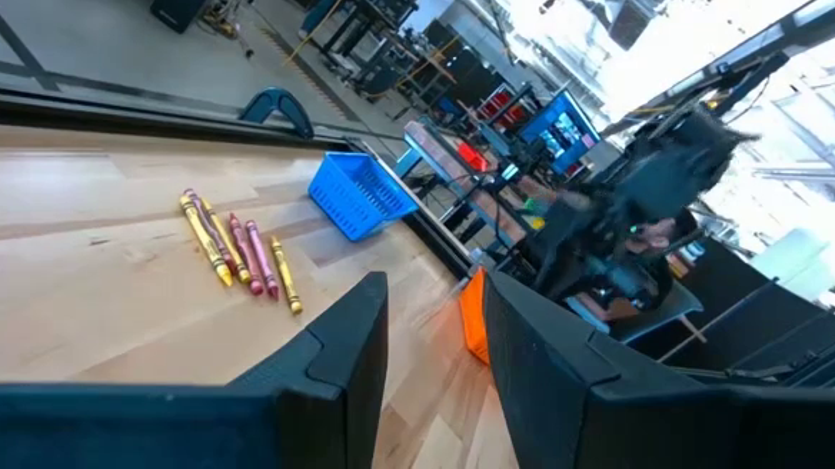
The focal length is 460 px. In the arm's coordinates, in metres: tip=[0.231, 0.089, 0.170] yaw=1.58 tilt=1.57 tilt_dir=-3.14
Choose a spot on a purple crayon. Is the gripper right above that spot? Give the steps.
Purple crayon: pixel (250, 225)
Where the gripper would land: below the picture
Error right in the picture ≈ -0.044 m
Error up in the picture ≈ 0.295 m
Picture right, in the arm's axes = (cos(yaw), sin(yaw)) = (cos(1.58), sin(1.58)) = (-0.009, 1.000)
Picture up, in the arm's axes = (-sin(yaw), cos(yaw)) = (-1.000, -0.009)
Move = error right × picture right + error up × picture up = -0.044 × (-0.009, 1.000) + 0.295 × (-1.000, -0.009) = (-0.295, -0.047) m
Goal = tip + move = (0.231, 0.089) + (-0.295, -0.047) = (-0.064, 0.042) m
Distance to move = √((-0.295)² + (-0.047)²) = 0.299 m
Lined up (within 0.02 m)? 0.299 ≥ 0.02, so no
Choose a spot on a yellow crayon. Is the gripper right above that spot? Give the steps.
Yellow crayon: pixel (188, 205)
Where the gripper would land: below the picture
Error right in the picture ≈ -0.094 m
Error up in the picture ≈ 0.261 m
Picture right, in the arm's axes = (cos(yaw), sin(yaw)) = (cos(1.58), sin(1.58)) = (-0.009, 1.000)
Picture up, in the arm's axes = (-sin(yaw), cos(yaw)) = (-1.000, -0.009)
Move = error right × picture right + error up × picture up = -0.094 × (-0.009, 1.000) + 0.261 × (-1.000, -0.009) = (-0.260, -0.096) m
Goal = tip + move = (0.231, 0.089) + (-0.260, -0.096) = (-0.029, -0.007) m
Distance to move = √((-0.260)² + (-0.096)²) = 0.277 m
Lined up (within 0.02 m)? 0.277 ≥ 0.02, so no
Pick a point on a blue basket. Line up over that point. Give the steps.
Blue basket: pixel (356, 192)
Where the gripper would land: below the picture
Error right in the picture ≈ 0.025 m
Error up in the picture ≈ 0.426 m
Picture right, in the arm's axes = (cos(yaw), sin(yaw)) = (cos(1.58), sin(1.58)) = (-0.009, 1.000)
Picture up, in the arm's axes = (-sin(yaw), cos(yaw)) = (-1.000, -0.009)
Move = error right × picture right + error up × picture up = 0.025 × (-0.009, 1.000) + 0.426 × (-1.000, -0.009) = (-0.426, 0.021) m
Goal = tip + move = (0.231, 0.089) + (-0.426, 0.021) = (-0.195, 0.110) m
Distance to move = √((-0.426)² + 0.021²) = 0.427 m
Lined up before the move (within 0.02 m)? 0.427 ≥ 0.02, so no
